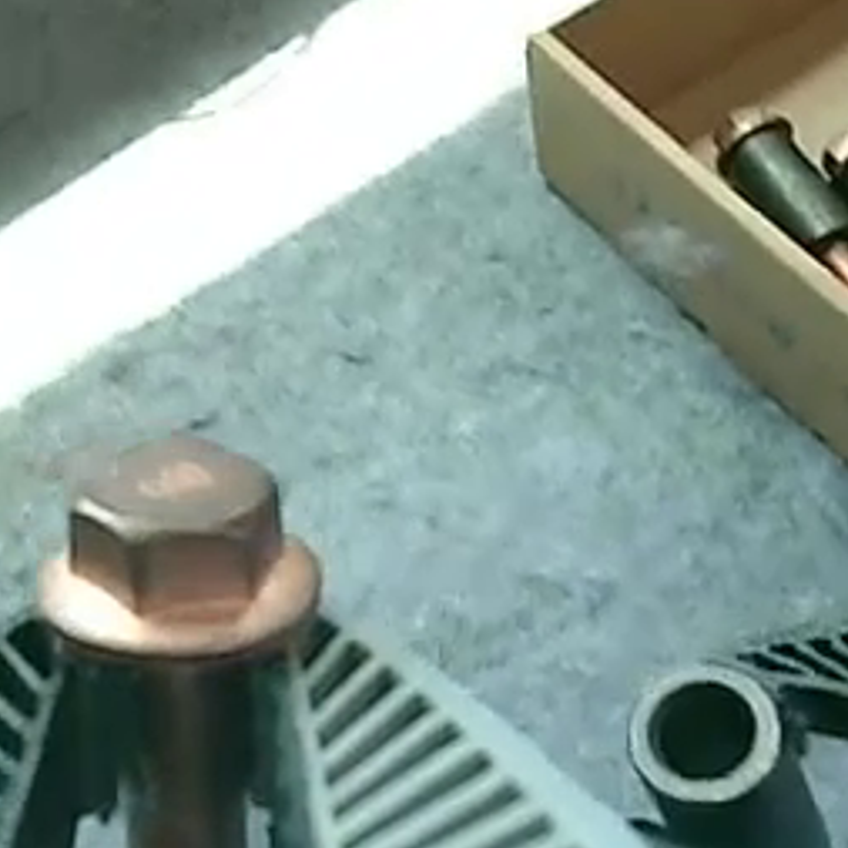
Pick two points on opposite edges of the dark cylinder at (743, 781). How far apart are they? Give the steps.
Real span ≈ 1.7 cm
Endpoints: (664, 821), (796, 755)
Span in pixels = √((796 − 664)² + (821 − 755)²) = 148 px
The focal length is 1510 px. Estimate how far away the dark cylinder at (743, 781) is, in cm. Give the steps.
Depth = focal length × real span / span in pixels = 1510 × 1.7 / 148 = 17.3 cm
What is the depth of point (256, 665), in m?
0.115
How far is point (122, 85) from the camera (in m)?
0.473
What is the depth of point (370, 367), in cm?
38.6
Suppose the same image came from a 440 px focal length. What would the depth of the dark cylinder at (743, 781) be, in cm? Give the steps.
Depth = focal length × real span / span in pixels = 440 × 1.7 / 148 = 5.1 cm
